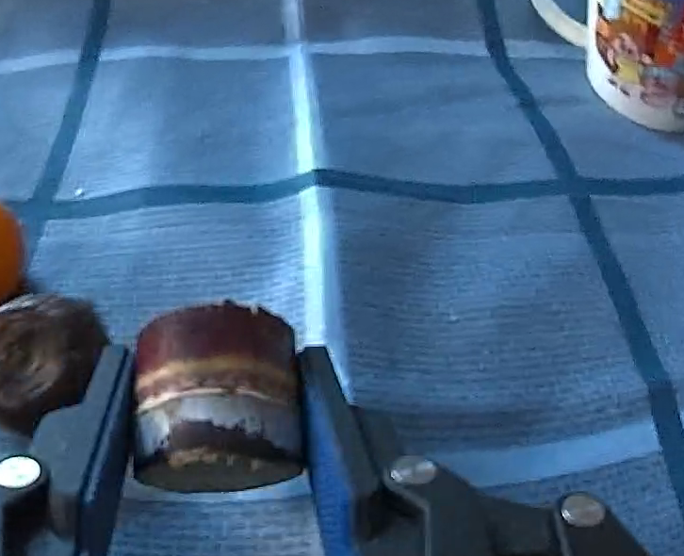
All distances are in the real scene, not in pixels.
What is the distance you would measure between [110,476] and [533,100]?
23.9 centimetres

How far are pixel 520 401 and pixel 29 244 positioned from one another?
0.169 m

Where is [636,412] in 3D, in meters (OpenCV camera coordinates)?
(0.089, 0.040, 0.152)

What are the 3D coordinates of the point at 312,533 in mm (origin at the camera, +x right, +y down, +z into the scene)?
(-4, 58, 122)

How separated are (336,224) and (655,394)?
0.115m

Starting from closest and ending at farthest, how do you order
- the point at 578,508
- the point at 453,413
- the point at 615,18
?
1. the point at 578,508
2. the point at 453,413
3. the point at 615,18

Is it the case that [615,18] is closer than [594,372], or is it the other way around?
[594,372]

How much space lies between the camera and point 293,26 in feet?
0.887

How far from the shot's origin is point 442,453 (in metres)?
0.141

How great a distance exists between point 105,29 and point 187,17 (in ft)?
0.145

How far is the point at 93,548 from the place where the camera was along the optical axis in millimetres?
69

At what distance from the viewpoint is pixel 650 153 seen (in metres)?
0.231

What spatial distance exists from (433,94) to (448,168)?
52 millimetres

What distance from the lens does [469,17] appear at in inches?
10.94

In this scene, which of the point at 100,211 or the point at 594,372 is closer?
the point at 594,372

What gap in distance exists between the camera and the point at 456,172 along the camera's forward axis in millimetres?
213

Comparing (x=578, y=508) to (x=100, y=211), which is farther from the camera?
(x=100, y=211)

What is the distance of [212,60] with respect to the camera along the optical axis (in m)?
0.256

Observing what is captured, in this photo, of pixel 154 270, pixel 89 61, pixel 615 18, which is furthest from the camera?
pixel 89 61

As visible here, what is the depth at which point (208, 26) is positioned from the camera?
267 millimetres

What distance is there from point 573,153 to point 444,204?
7.3 cm

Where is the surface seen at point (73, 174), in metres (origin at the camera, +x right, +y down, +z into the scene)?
(-0.104, -0.040, 0.206)

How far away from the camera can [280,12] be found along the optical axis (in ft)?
0.887
